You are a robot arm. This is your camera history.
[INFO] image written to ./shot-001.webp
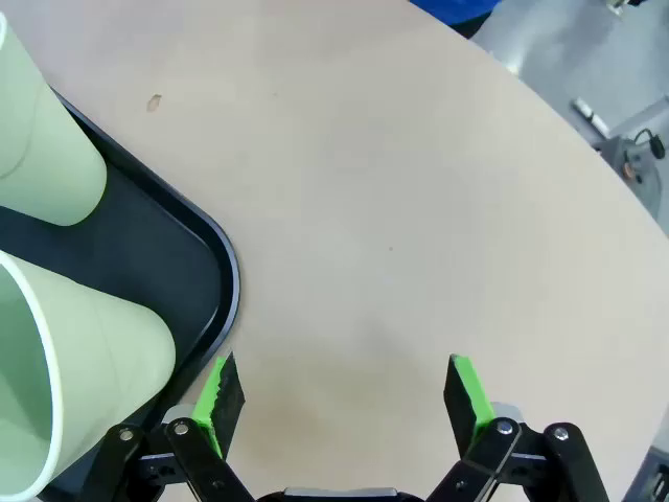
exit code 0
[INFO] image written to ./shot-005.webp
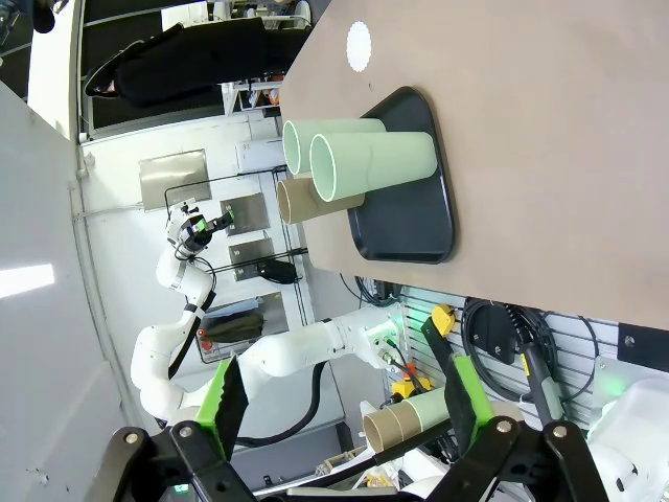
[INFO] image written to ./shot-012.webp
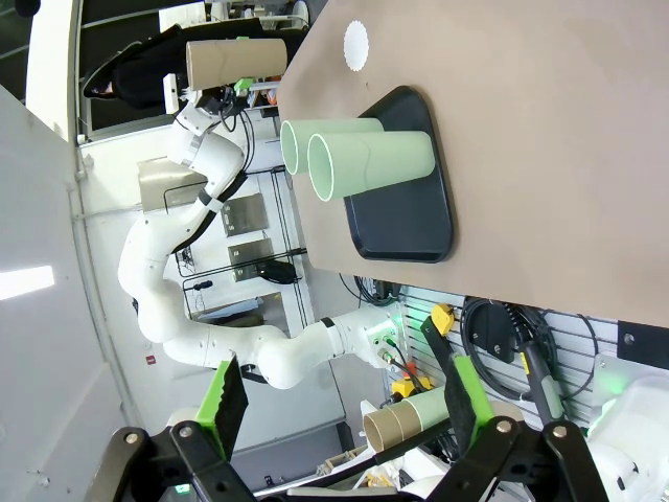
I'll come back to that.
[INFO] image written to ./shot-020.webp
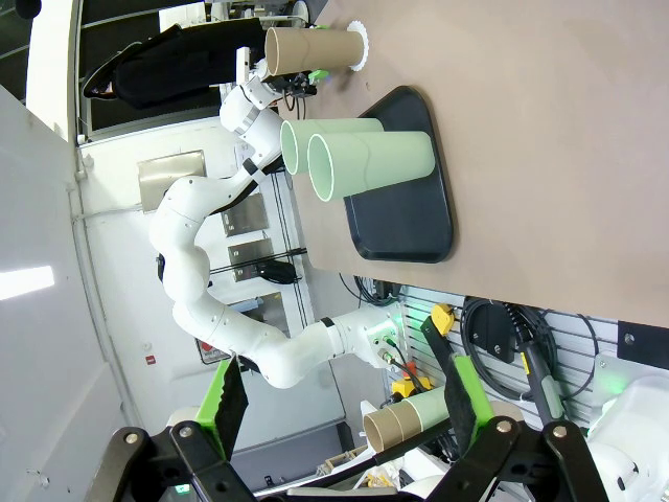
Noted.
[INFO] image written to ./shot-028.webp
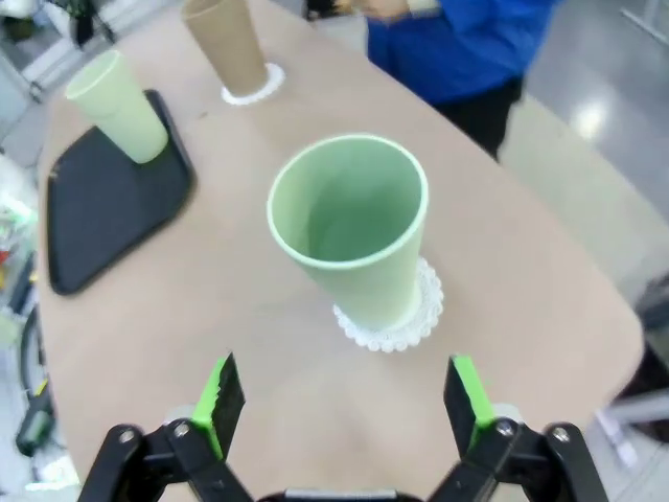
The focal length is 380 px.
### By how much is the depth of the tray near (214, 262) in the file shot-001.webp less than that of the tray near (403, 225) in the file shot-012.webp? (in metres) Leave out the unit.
0.380

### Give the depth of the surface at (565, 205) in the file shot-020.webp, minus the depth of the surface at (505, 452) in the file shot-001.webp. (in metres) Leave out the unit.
0.236

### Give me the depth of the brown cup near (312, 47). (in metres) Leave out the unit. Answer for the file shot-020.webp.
0.547

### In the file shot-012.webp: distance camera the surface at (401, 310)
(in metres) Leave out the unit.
0.992

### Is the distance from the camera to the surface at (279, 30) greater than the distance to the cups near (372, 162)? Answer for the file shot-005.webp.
yes

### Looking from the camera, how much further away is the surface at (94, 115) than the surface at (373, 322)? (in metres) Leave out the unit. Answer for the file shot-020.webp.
2.752

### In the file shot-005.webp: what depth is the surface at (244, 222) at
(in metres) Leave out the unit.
4.264

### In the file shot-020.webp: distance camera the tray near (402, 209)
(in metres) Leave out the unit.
0.613

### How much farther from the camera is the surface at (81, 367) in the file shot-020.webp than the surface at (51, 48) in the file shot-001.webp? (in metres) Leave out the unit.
2.539

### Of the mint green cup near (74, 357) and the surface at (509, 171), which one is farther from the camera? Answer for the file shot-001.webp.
surface at (509, 171)

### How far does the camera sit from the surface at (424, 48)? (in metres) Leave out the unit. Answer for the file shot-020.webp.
0.450

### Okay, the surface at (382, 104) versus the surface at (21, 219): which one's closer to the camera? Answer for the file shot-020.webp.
surface at (382, 104)

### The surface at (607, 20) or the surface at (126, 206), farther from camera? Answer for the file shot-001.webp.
surface at (607, 20)

